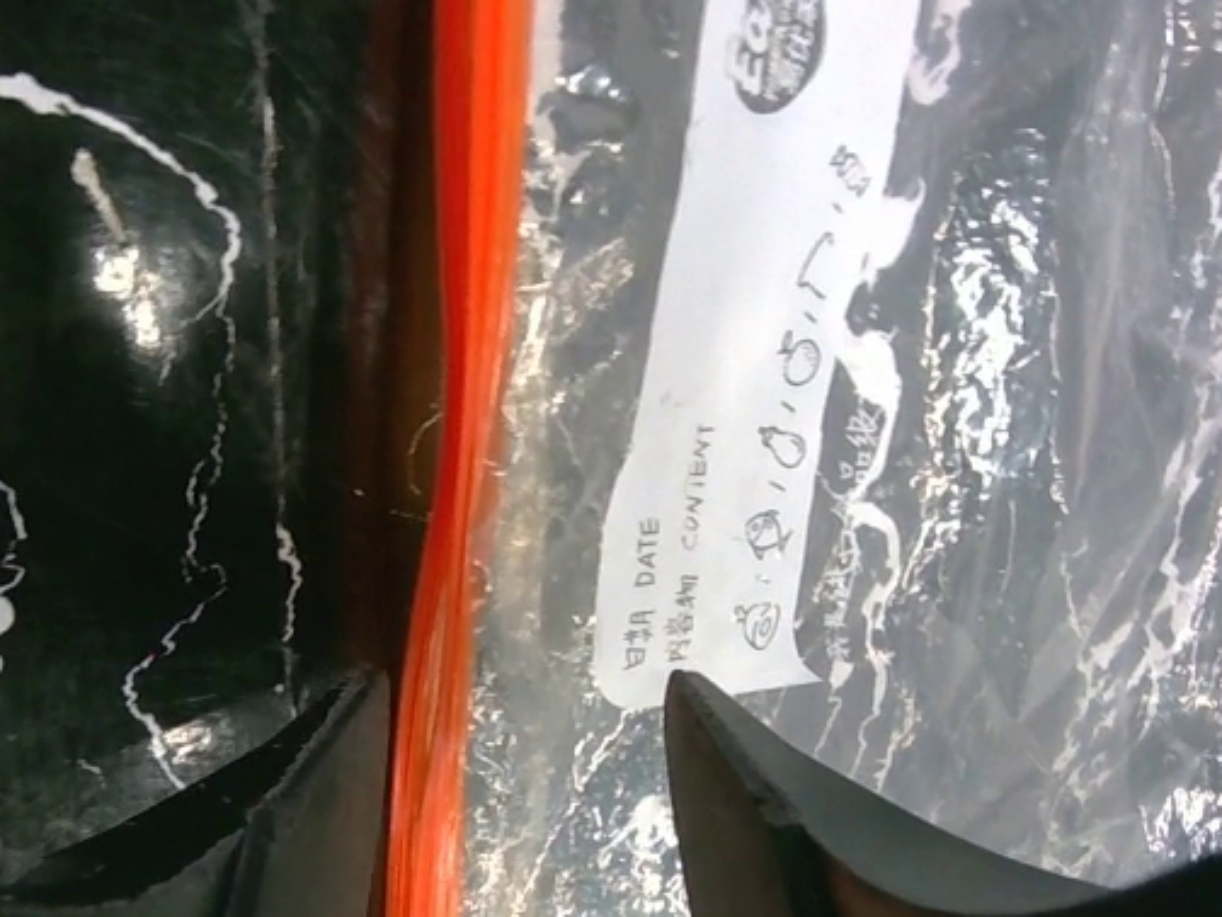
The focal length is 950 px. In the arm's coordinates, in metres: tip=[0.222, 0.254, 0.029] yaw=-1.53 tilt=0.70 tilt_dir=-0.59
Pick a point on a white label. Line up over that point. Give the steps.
White label: at (803, 64)
Where the gripper would land: (473, 650)
Gap right in the picture: about 0.067 m
Gap up in the picture: about 0.097 m
Picture right, in the arm's axes = (cos(yaw), sin(yaw)) = (cos(-1.53), sin(-1.53)) = (0.041, -0.999)
Picture up, in the arm's axes = (-sin(yaw), cos(yaw)) = (0.999, 0.041)
Move = gap right * picture right + gap up * picture up = 0.067 * (0.041, -0.999) + 0.097 * (0.999, 0.041) = (0.100, -0.063) m
New position = tip + move = (0.222, 0.254) + (0.100, -0.063) = (0.322, 0.191) m
Length of the move = sqrt(0.100^2 + (-0.063)^2) = 0.118 m
Already lined up (within 0.02 m)? 0.118 >= 0.02, so no
